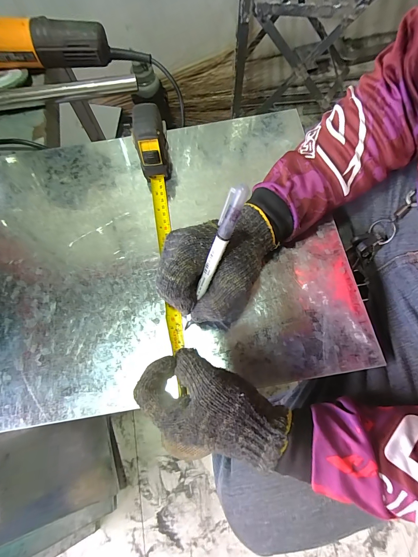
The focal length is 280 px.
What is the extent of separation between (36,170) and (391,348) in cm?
49.3

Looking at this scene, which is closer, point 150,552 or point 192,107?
point 150,552

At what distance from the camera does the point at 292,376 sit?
293mm

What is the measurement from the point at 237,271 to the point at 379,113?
0.676 feet

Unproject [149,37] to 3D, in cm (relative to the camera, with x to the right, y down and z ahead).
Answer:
(-22.5, -91.6, 108.3)

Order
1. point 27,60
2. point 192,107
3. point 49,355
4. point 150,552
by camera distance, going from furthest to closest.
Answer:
point 192,107
point 150,552
point 27,60
point 49,355

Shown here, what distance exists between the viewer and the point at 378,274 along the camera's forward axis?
364 millimetres

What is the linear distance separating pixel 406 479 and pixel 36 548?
2.171ft

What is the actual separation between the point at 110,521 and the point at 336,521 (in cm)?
65.9

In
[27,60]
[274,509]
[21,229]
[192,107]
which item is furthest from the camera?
[192,107]

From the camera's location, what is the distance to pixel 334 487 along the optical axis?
0.718 ft

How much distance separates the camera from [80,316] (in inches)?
12.58

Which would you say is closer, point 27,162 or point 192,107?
point 27,162

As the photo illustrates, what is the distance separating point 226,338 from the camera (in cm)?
30.8

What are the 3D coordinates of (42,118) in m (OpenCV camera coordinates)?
(-0.247, -0.238, 0.423)

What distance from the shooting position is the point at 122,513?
0.690 m

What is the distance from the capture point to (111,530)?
677mm

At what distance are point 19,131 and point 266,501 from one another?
1.849ft

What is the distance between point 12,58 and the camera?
0.430 m

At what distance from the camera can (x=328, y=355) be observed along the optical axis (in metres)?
0.297

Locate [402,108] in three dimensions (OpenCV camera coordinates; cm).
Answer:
(18.1, -16.0, 26.6)

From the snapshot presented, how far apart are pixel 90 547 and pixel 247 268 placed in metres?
0.820
